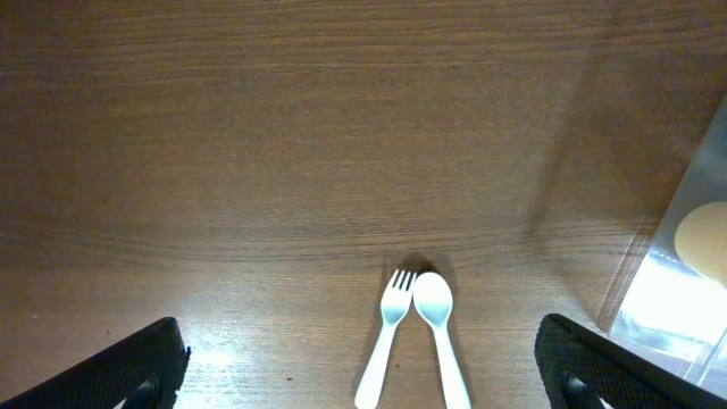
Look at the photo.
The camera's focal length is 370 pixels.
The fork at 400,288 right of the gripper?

yes

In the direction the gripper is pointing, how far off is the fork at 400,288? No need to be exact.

19 centimeters

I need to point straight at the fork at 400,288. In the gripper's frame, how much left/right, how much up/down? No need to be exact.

3 centimeters right and 14 centimeters down

